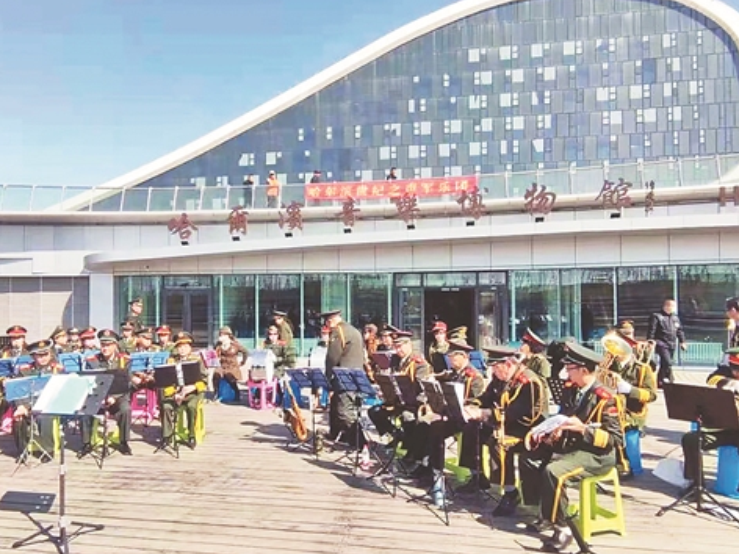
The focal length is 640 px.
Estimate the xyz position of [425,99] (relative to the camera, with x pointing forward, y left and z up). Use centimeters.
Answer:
(4925, -410, 1337)

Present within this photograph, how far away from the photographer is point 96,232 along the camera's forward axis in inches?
1032

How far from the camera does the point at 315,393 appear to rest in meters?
9.92

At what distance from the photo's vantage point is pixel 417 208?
25.2 metres

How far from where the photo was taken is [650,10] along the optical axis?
1922 inches

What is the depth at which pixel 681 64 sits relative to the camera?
159 feet

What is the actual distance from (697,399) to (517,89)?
4591 cm

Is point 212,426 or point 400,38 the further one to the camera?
point 400,38

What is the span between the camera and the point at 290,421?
35.2ft

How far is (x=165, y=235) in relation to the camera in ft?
87.6

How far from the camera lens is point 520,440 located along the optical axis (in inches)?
277

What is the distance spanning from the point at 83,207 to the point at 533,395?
79.3ft

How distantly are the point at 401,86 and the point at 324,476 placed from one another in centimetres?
4442

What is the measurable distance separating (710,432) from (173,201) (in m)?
23.4

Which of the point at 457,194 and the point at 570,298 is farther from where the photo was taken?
the point at 457,194

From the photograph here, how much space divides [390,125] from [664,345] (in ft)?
122

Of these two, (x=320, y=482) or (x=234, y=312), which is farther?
(x=234, y=312)

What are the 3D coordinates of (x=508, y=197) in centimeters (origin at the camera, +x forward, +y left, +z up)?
(2544, -531, 304)

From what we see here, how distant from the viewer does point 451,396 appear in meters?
6.88

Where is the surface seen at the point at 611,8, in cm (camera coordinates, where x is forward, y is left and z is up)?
(4926, -1766, 1972)

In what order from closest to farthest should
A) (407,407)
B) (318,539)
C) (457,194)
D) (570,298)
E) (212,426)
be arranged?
(318,539)
(407,407)
(212,426)
(570,298)
(457,194)

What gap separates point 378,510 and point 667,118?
48827 millimetres

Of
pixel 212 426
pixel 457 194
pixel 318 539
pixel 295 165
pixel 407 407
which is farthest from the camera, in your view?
pixel 295 165
